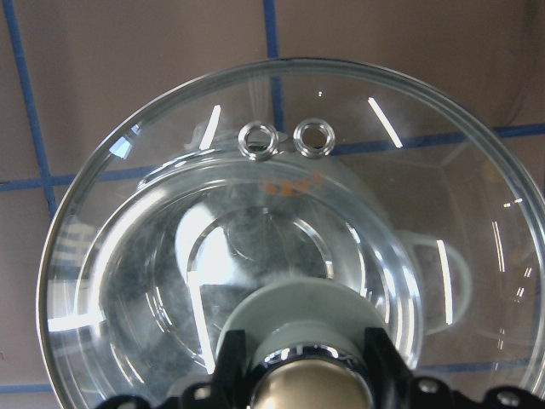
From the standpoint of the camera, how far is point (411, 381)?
11.3 centimetres

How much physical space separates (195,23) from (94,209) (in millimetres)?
222

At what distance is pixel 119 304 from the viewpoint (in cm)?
21.8

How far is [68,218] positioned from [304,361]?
130 millimetres

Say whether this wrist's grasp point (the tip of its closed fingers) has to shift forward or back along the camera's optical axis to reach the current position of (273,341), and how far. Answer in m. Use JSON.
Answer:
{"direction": "back", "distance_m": 0.019}

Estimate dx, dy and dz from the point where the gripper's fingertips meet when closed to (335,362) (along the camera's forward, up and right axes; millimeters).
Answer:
(-31, 8, 8)

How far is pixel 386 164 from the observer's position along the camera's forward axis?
34.8 centimetres

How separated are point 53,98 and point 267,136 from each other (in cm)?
25.7

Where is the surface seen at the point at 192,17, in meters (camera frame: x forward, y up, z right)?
(0.345, 0.162, -0.074)

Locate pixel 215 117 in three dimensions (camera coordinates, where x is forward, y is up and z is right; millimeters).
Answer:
(219, 47, -35)

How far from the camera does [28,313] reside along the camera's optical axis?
425 millimetres

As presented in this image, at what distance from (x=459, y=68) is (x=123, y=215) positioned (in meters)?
0.297

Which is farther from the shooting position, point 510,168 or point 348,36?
point 348,36

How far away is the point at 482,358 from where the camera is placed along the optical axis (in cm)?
37.8

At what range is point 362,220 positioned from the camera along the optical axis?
0.854 ft

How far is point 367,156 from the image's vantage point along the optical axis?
35.0cm

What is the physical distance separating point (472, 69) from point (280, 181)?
8.47 inches

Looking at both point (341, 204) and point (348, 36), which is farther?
point (348, 36)

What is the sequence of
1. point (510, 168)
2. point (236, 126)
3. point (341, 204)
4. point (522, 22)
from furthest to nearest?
point (522, 22), point (341, 204), point (236, 126), point (510, 168)

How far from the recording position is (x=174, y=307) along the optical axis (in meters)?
0.254

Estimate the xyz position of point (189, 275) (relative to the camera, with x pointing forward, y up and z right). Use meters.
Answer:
(0.259, -0.049, -0.058)

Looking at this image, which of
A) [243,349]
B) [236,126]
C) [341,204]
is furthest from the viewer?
[341,204]

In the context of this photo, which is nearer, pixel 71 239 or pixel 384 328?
pixel 384 328

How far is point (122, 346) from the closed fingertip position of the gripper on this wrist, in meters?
0.113

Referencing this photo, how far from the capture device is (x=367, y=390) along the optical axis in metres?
0.127

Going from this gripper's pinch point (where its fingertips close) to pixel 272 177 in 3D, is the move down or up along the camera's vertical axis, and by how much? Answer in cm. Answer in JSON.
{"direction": "up", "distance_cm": 7.5}
